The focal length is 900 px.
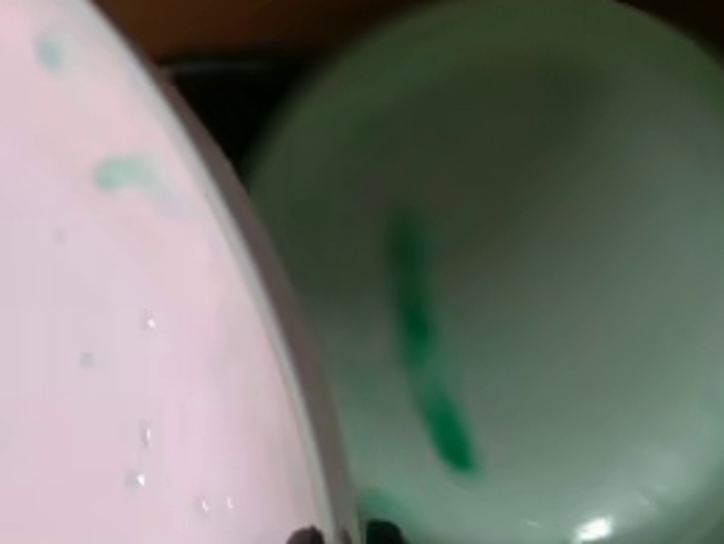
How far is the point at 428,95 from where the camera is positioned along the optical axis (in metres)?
0.32

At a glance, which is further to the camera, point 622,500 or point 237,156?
point 237,156

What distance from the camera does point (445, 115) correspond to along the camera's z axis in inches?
12.52

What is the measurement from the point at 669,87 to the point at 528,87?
0.05 metres

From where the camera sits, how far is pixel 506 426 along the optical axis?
0.970 feet

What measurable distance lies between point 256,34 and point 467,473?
0.19m

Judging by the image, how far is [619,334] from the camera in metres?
0.28

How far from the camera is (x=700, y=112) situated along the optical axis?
29.5 centimetres

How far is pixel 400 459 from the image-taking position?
305 millimetres

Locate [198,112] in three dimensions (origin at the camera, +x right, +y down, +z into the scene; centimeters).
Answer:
(-6.3, -6.1, 34.3)

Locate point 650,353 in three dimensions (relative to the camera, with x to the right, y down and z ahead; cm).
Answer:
(8.9, 2.5, 28.1)

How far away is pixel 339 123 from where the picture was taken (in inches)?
12.93

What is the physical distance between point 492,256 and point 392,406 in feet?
0.20

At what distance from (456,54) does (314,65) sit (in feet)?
0.18

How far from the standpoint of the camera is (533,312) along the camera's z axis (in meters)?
0.30

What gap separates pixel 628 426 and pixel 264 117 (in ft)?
0.56

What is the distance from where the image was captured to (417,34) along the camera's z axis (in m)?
0.33

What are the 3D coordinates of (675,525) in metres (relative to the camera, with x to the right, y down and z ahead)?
(0.095, 0.077, 0.276)

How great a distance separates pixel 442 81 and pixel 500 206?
0.166 ft
